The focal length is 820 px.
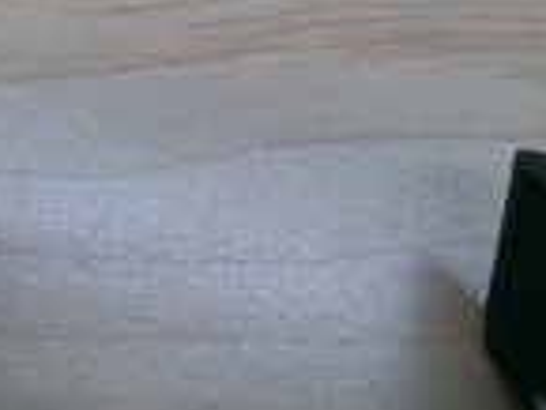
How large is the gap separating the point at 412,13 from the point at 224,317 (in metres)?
0.058

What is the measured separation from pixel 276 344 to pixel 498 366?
2.8cm

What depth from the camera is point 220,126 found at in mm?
116

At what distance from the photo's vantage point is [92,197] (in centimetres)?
10.8

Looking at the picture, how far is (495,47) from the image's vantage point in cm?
13.1

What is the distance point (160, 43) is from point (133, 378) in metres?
0.050

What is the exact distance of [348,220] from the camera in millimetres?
114

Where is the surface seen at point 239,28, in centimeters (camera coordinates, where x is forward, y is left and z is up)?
(12.4, 0.5, 2.7)

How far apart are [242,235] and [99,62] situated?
0.033m

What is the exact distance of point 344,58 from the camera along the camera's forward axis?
4.93 inches

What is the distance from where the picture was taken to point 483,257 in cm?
11.6

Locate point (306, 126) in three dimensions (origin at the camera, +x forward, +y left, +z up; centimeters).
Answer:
(11.9, -0.4, 1.1)

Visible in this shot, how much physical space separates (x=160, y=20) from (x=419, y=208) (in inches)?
1.82

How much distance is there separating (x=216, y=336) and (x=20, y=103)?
1.68 inches

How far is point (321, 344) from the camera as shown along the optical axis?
106 millimetres

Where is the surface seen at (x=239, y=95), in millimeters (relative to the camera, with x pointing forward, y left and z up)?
(119, 5, 16)

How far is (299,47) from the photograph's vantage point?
125 mm

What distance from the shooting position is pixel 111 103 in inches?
4.51
